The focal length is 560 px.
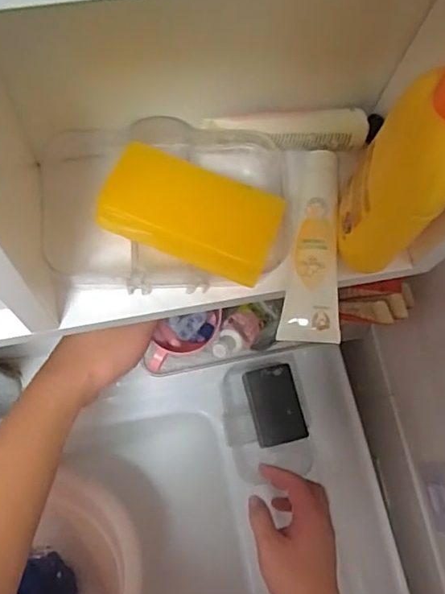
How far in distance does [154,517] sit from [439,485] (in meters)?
0.359

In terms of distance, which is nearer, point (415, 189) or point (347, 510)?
point (415, 189)

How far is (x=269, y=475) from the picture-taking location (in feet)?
1.808

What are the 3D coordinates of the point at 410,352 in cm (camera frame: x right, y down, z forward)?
(18.6, 5.6, 55.6)

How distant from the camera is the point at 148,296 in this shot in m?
0.313

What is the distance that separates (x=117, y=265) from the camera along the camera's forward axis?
0.321 meters

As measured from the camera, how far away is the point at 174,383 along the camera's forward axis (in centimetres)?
69.2

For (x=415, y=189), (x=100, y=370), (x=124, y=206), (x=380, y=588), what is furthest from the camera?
(x=380, y=588)

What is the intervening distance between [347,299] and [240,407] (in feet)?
0.633

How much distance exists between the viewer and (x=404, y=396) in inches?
23.07

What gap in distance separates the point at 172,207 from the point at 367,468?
43.9cm

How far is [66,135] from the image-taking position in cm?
30.3

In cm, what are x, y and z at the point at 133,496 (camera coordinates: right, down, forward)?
(-11.7, 26.1, 71.7)

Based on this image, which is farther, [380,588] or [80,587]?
[80,587]

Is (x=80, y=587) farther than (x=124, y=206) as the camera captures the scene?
Yes

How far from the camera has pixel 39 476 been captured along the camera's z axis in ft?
1.216

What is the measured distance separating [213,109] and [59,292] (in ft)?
0.453

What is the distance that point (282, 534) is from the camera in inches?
19.47

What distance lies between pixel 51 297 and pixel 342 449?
440mm

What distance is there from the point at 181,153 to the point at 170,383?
41.8cm

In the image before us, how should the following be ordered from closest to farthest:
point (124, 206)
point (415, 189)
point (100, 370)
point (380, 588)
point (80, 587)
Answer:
point (415, 189)
point (124, 206)
point (100, 370)
point (380, 588)
point (80, 587)

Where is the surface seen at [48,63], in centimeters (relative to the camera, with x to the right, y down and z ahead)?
(-8.8, -11.8, 28.1)

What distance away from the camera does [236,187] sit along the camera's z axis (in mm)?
306
